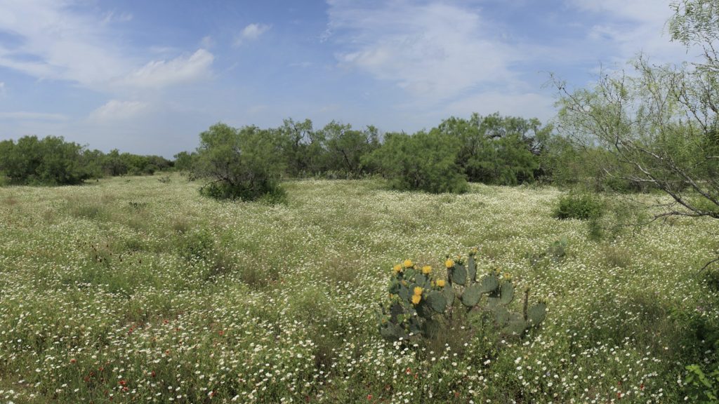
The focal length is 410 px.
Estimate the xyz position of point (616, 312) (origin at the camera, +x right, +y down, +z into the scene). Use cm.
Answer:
(374, 161, 595)

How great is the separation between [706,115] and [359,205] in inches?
565

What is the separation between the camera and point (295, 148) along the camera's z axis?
48.7 metres

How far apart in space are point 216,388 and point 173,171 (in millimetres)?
63667

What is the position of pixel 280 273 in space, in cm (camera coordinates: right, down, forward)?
(-163, 147, 845)

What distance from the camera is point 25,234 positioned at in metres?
10.7

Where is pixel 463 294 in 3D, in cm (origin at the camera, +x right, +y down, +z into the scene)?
(142, 126, 558)

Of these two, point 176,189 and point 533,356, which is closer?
point 533,356

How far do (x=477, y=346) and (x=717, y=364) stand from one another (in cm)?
224

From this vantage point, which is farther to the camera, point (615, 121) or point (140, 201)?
point (140, 201)

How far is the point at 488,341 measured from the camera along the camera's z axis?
5.07 m

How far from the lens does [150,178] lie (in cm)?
4359

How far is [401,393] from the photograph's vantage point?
4.31 metres

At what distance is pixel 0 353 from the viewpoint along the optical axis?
4.99m

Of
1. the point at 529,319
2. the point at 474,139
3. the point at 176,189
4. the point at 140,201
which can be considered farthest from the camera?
the point at 474,139

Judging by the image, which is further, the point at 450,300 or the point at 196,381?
the point at 450,300

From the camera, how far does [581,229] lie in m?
12.3

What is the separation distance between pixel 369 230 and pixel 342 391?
882 cm

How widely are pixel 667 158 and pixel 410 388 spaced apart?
457cm

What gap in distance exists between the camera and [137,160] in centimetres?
6303

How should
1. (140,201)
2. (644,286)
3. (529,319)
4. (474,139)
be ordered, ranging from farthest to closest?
(474,139) > (140,201) > (644,286) > (529,319)

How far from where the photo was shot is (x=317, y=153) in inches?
1826

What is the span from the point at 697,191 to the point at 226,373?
6500 millimetres
